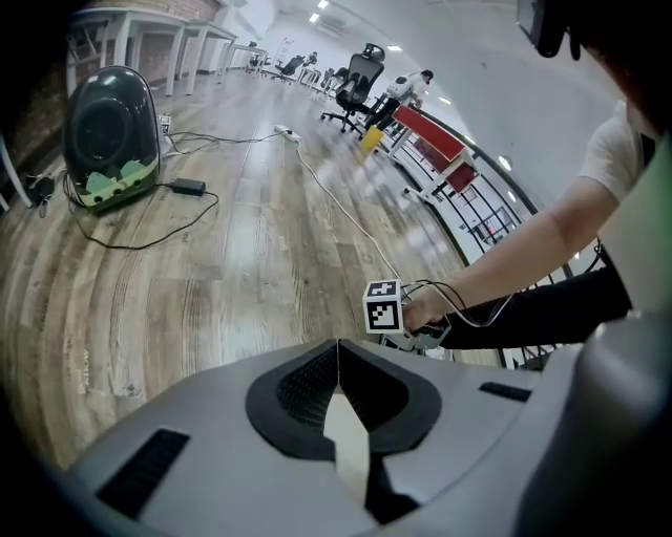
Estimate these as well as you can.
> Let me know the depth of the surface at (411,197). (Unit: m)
Maybe 1.598 m.
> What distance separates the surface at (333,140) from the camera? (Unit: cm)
The camera is 137.2 cm from the surface at (333,140).
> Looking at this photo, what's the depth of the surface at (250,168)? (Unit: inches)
Looks like 24.3 in.
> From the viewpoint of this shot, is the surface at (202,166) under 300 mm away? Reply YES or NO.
NO
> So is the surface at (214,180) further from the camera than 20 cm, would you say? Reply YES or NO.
YES
